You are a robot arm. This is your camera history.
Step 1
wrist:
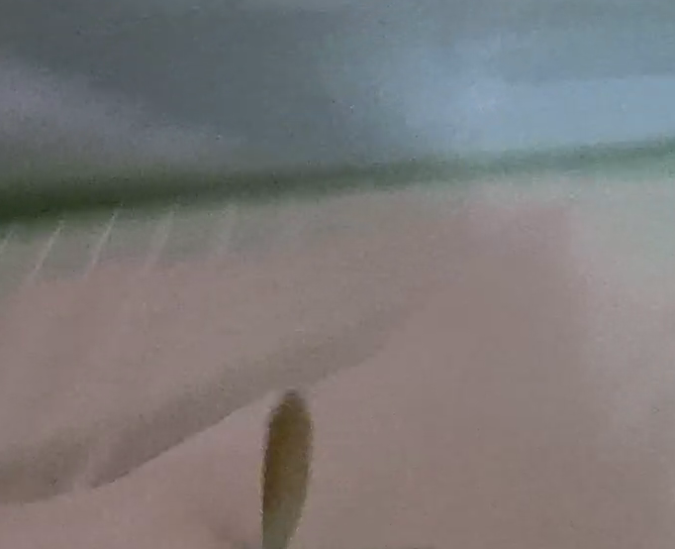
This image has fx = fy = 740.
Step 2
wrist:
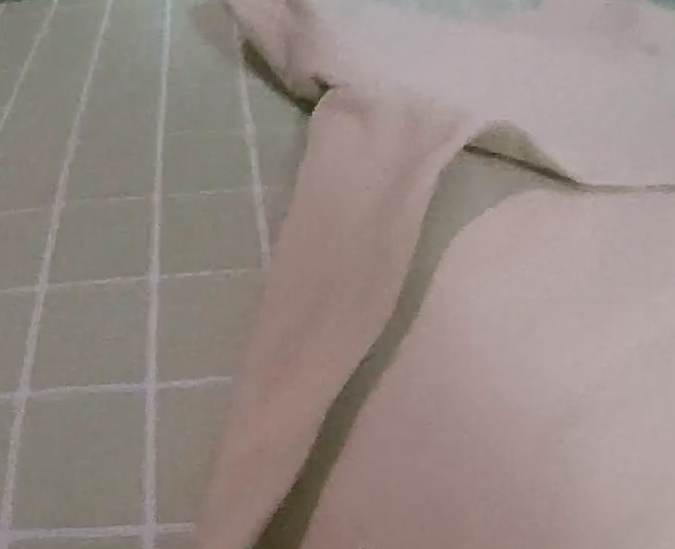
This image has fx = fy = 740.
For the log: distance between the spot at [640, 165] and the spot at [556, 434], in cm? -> 16.4 centimetres
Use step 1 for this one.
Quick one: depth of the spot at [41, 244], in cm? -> 45.1 centimetres
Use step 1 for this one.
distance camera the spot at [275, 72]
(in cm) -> 40.1 centimetres
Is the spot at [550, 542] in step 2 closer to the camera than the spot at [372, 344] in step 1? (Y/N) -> Y
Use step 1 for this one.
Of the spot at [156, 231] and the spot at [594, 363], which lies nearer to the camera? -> The spot at [594, 363]
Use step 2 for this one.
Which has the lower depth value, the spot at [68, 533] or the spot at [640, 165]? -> The spot at [68, 533]
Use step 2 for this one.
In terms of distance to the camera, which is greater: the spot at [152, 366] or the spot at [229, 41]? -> The spot at [229, 41]
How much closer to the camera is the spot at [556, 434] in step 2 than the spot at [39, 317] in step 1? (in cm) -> 18.5 centimetres
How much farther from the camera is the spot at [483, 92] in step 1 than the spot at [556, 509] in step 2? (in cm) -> 22.5 centimetres
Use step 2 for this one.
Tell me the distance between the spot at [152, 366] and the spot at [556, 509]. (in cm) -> 12.6 centimetres
